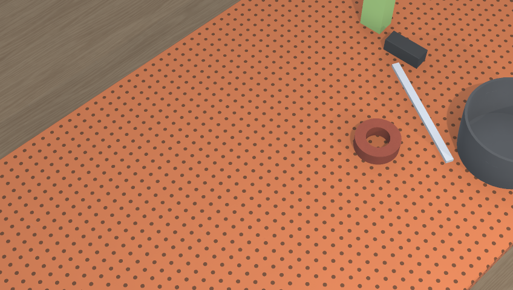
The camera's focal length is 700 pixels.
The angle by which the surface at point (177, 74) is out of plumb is 90°.
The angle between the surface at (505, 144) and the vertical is 90°.
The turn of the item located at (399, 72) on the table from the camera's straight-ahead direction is 16°.
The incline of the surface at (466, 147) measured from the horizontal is 86°.
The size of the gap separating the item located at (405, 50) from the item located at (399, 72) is 1.0 cm.
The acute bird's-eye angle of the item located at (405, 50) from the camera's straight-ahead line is 48°.
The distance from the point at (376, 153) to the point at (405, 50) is 18.0 cm.
